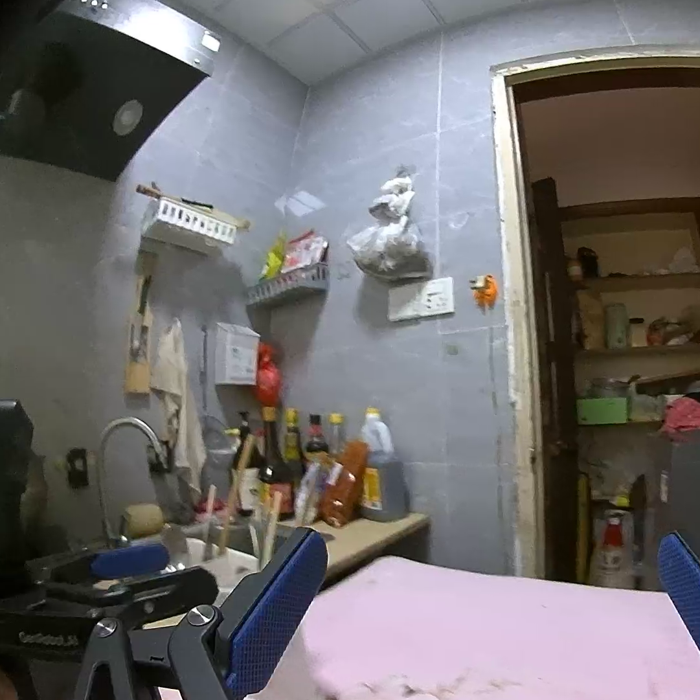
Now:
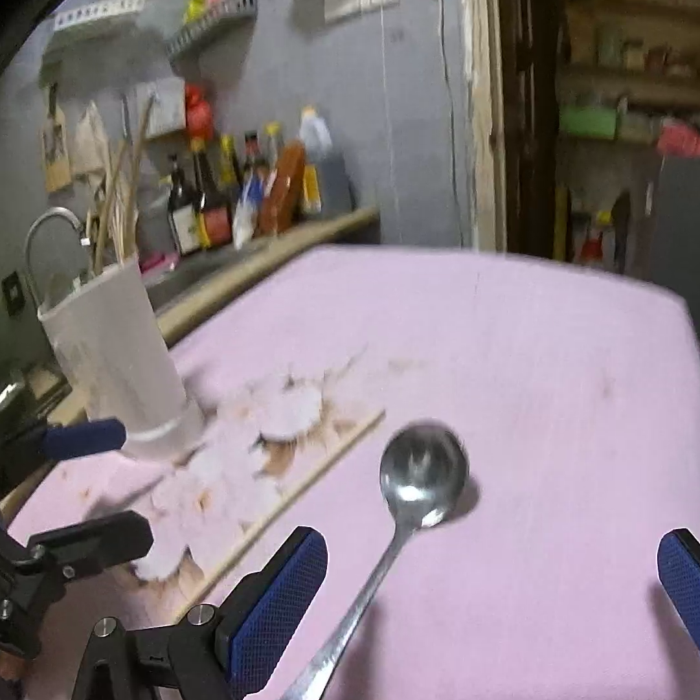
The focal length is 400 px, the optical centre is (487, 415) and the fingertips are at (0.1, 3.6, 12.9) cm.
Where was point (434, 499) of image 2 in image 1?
out of view
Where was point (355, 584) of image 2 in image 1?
out of view
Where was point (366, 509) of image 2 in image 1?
out of view
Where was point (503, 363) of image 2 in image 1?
[578, 679]
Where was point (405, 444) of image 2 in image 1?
out of view
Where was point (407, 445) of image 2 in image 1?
out of view
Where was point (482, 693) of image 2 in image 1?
out of view
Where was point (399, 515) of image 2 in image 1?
out of view
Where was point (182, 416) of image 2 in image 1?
out of view
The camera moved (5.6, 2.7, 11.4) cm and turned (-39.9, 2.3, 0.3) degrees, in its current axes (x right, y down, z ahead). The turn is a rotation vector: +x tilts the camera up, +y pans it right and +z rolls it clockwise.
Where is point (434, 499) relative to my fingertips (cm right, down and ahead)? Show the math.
In image 1: out of view, so can't triangulate
Depth by eye ≈ 16.1 cm
Right of the camera = (x - centre x) * depth / focal length = (434 - 487) * 16.1 / 400 = -2.1 cm
Down from the camera = (y - centre y) * depth / focal length = (499 - 415) * 16.1 / 400 = 3.4 cm
From the fingertips = (right, down, depth) - fingertips = (-2.1, 3.4, 16.1) - (0.1, 3.6, 12.9) = (-2.2, -0.2, 3.2) cm
Would the fingertips close on that exact spot? no
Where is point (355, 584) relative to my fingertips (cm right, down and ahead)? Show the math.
In image 1: out of view, so can't triangulate
Depth by eye ≈ 14.7 cm
Right of the camera ≈ -5.4 cm
Down from the camera ≈ 6.9 cm
From the fingertips = (right, down, depth) - fingertips = (-5.4, 6.9, 14.7) - (0.1, 3.6, 12.9) = (-5.5, 3.3, 1.8) cm
Would the fingertips close on that exact spot? no
